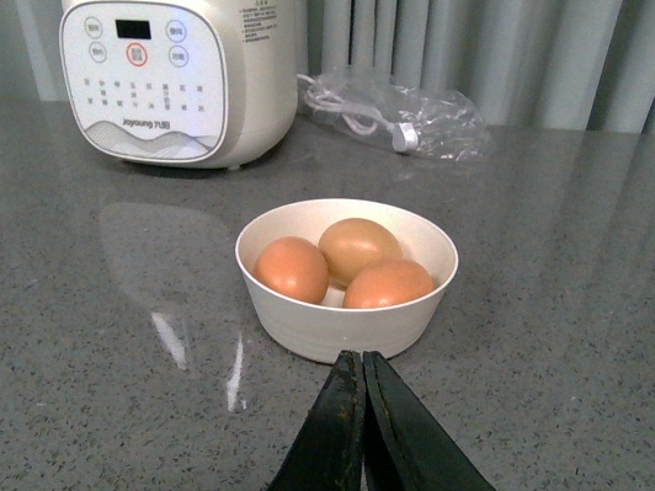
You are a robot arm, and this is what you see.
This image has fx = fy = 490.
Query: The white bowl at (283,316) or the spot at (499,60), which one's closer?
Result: the white bowl at (283,316)
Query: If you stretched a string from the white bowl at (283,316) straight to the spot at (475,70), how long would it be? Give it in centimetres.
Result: 56.0cm
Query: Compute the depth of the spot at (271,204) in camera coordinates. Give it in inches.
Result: 16.6in
